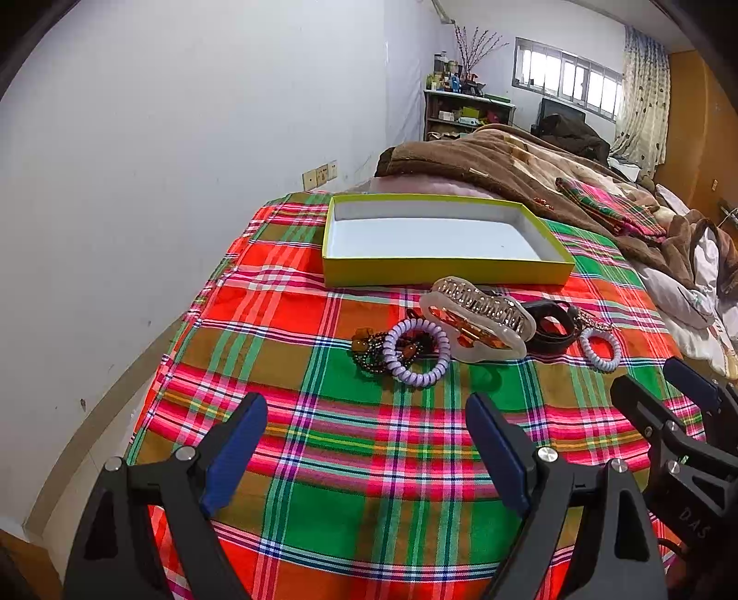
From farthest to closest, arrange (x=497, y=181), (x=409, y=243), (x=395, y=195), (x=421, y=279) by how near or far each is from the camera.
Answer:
(x=497, y=181) > (x=395, y=195) > (x=409, y=243) > (x=421, y=279)

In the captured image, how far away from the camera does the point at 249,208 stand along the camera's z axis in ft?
3.11

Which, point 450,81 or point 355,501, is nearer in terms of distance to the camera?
point 355,501

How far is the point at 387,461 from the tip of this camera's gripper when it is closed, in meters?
0.06

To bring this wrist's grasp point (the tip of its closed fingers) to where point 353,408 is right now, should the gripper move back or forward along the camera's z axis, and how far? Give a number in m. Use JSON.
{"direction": "forward", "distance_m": 0.056}

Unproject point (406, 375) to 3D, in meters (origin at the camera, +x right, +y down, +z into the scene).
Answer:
(0.028, 0.040, 0.190)

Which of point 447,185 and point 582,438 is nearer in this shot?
point 582,438

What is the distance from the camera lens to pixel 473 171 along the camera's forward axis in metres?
0.49

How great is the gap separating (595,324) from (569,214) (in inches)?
16.68

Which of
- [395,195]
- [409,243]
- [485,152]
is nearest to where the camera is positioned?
[409,243]

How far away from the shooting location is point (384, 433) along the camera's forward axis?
0.17m

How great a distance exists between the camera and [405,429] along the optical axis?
175 millimetres

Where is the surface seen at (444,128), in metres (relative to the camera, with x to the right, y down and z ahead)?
(0.670, -1.588, 1.933)

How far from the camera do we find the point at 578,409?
17.0 centimetres

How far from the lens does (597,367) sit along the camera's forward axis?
0.19 m

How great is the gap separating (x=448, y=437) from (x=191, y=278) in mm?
951

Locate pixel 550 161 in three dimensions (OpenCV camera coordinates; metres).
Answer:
(0.724, -0.610, 0.808)

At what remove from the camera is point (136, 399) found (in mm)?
713

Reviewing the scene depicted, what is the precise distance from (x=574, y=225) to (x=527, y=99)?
228.6 centimetres

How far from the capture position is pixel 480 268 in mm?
255

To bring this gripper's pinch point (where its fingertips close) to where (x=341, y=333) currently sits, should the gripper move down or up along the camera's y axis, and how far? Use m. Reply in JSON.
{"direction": "up", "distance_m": 0.022}

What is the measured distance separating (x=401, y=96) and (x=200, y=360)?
2.04 metres

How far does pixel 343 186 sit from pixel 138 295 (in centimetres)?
112.7

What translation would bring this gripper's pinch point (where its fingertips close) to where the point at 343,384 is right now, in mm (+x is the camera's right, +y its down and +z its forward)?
(-15, 13, 69)

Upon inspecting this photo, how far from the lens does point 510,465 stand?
0.07 metres

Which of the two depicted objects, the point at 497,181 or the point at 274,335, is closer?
the point at 274,335

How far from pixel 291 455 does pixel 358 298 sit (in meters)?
0.15
